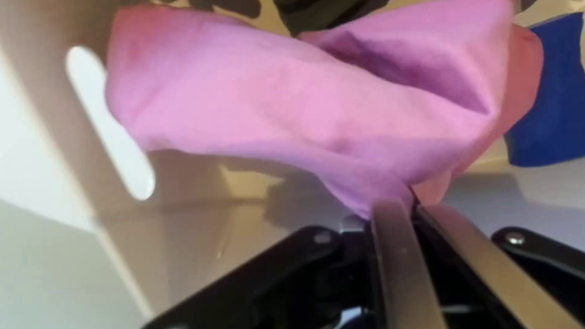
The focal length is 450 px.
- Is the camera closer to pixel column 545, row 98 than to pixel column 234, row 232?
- Yep
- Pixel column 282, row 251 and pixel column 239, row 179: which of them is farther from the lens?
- Pixel column 239, row 179
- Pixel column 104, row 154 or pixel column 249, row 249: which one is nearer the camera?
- Pixel column 104, row 154
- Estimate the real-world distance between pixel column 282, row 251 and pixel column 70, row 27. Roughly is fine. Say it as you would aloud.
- Twenty centimetres
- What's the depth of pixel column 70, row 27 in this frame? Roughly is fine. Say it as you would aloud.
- Twenty-five centimetres
